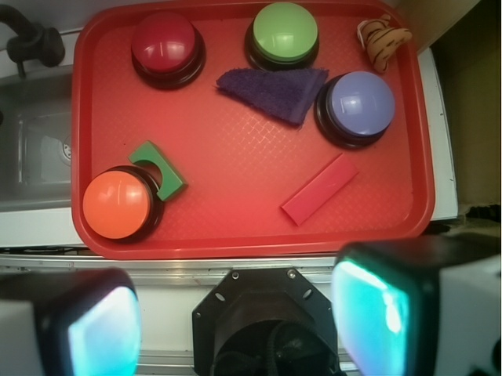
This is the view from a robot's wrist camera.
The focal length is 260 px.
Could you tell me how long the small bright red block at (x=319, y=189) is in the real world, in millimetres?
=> 94 millimetres
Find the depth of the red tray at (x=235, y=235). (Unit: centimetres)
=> 29.8 centimetres
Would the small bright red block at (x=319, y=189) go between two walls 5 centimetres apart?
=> yes
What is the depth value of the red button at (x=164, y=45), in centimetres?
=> 27.7 centimetres
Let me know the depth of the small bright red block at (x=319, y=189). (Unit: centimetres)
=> 29.4 centimetres
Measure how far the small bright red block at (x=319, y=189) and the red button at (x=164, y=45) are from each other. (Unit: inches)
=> 9.3 inches
